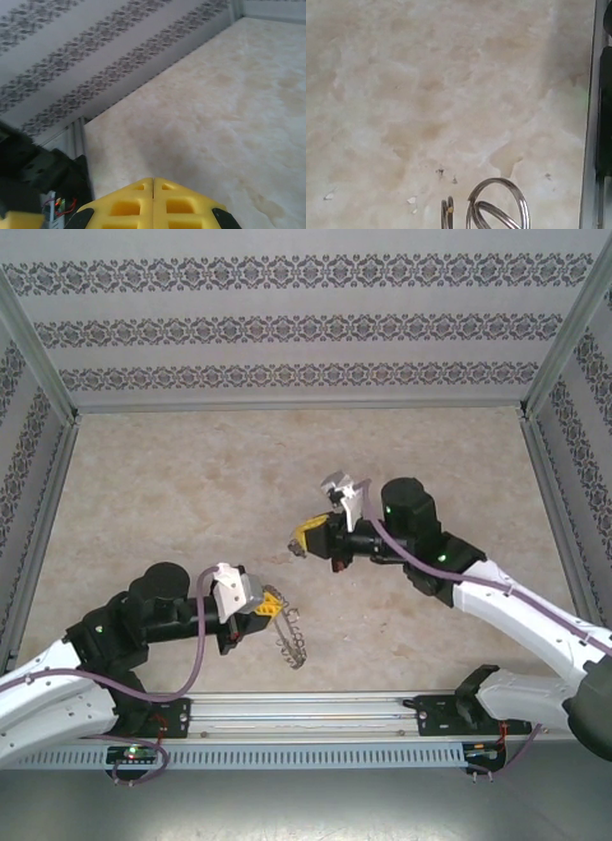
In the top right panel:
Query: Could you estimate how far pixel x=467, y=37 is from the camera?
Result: The depth is 55.0 cm.
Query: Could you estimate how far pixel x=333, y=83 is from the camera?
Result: The depth is 47.8 cm.
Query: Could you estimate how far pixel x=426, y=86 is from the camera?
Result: The depth is 48.1 cm.
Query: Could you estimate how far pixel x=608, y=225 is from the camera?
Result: The depth is 36.8 cm.
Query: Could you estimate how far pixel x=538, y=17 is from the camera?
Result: The depth is 59.0 cm.
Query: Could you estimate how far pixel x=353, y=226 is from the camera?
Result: The depth is 35.5 cm.
